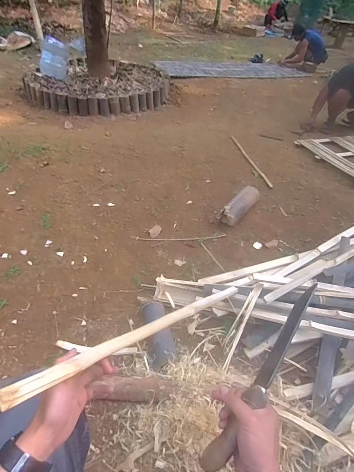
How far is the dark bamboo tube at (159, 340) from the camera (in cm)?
100.2
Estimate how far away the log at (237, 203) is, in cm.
161.7
